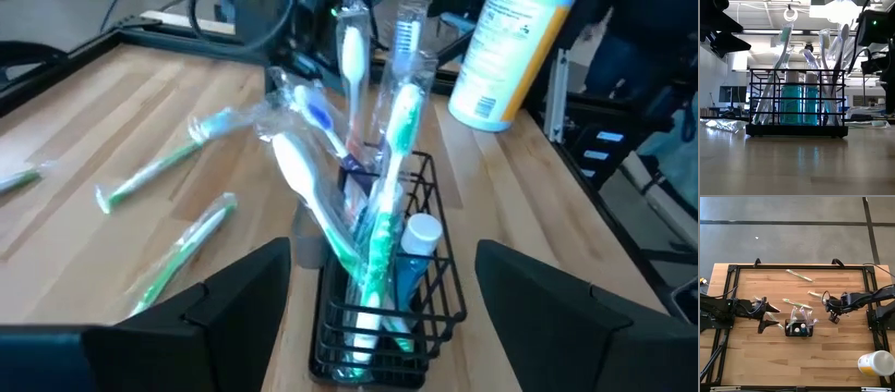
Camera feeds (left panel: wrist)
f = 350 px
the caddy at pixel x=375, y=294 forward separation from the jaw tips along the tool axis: 76 millimeters
